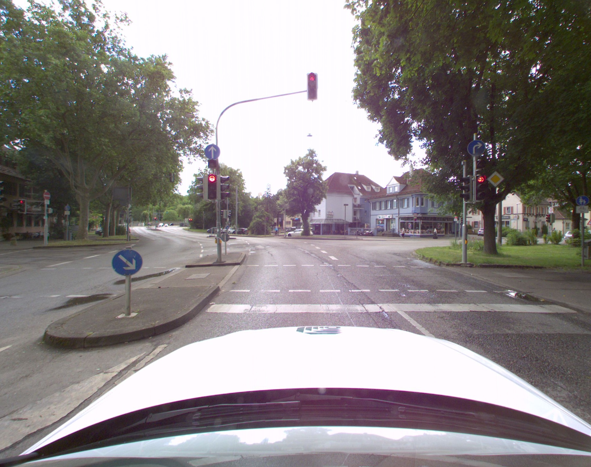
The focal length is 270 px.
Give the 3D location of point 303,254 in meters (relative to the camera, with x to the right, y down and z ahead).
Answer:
(0.48, 1.08, 14.10)

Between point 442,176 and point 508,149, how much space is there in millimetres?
3478

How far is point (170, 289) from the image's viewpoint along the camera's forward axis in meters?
6.25

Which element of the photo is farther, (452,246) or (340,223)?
(340,223)

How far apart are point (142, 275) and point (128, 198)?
2209 centimetres

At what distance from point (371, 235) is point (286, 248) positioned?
32.6 m

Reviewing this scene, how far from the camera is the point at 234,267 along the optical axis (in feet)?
32.2

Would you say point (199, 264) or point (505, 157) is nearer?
point (199, 264)

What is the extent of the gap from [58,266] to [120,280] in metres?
5.68

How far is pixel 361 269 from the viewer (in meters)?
9.33

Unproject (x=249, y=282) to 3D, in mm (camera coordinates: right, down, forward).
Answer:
(-1195, 1273, 7404)

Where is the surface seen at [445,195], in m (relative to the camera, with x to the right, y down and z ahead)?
(7.88, -1.96, 13.53)

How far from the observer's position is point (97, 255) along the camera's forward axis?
15.9 metres

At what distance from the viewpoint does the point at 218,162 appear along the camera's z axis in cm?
1084

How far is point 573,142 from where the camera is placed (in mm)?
8143

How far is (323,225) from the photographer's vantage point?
57951 millimetres

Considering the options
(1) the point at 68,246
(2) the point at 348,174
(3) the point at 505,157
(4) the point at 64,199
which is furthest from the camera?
(2) the point at 348,174

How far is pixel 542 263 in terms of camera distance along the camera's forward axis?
34.7 ft

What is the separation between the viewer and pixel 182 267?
35.9 ft

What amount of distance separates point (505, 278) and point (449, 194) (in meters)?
6.89

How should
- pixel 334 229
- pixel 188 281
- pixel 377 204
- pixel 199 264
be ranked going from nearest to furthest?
pixel 188 281
pixel 199 264
pixel 377 204
pixel 334 229

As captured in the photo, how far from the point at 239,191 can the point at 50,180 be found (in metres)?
47.0

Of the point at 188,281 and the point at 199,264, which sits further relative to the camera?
the point at 199,264
